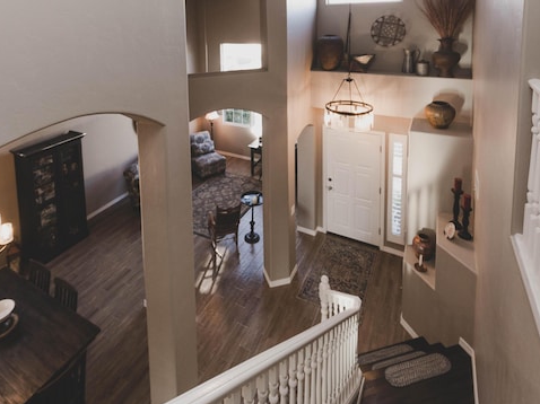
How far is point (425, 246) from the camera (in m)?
6.45
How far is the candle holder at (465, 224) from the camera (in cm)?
601.2
